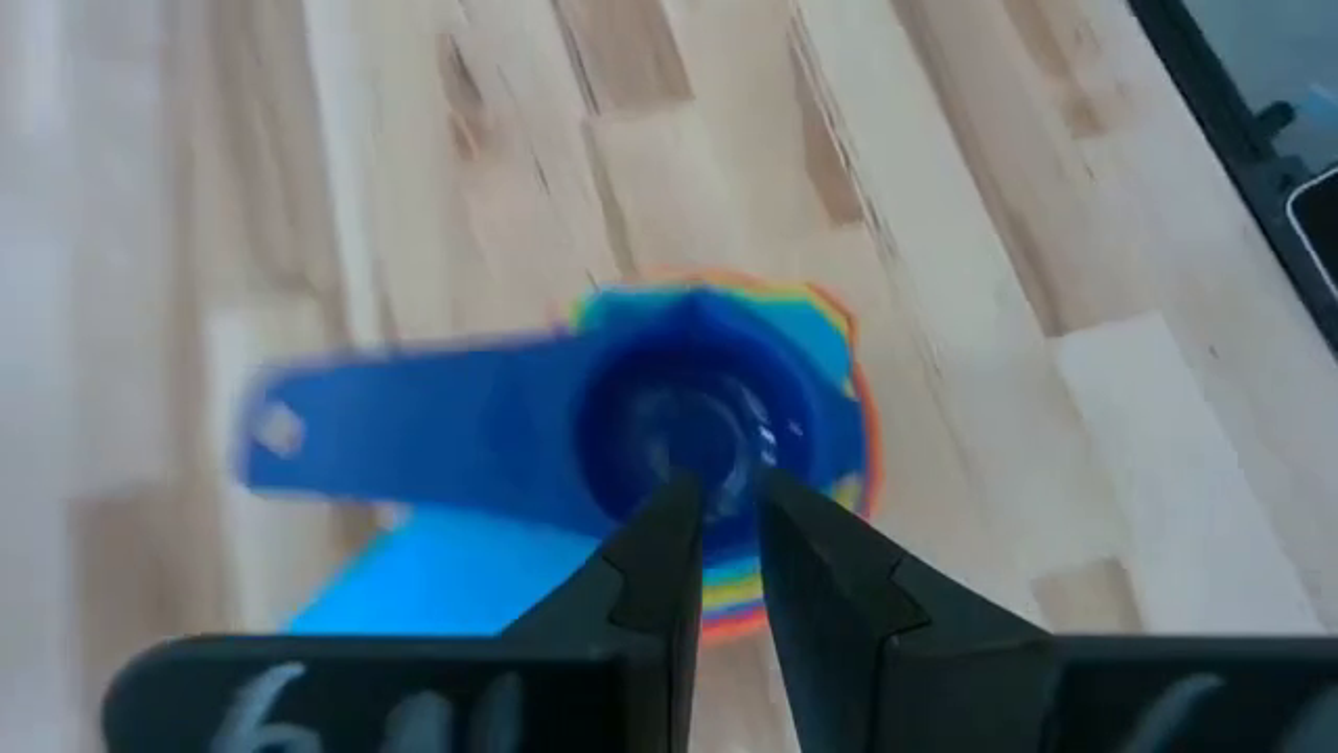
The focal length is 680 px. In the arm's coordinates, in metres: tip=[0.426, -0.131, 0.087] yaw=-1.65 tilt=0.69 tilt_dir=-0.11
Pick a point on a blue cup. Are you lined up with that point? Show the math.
Blue cup: at (701, 427)
Spot straight below the gripper: (720, 525)
Gap right in the picture: about -0.004 m
Gap up in the picture: about 0.021 m
Picture right, in the arm's axes = (cos(yaw), sin(yaw)) = (cos(-1.65), sin(-1.65)) = (-0.079, -0.997)
Picture up, in the arm's axes = (-sin(yaw), cos(yaw)) = (0.997, -0.079)
Move = gap right * picture right + gap up * picture up = -0.004 * (-0.079, -0.997) + 0.021 * (0.997, -0.079) = (0.021, 0.002) m
New position = tip + move = (0.426, -0.131) + (0.021, 0.002) = (0.447, -0.129) m
Distance to move = sqrt(0.021^2 + 0.002^2) = 0.021 m
Lined up (within 0.02 m)? 0.021 >= 0.02, so no
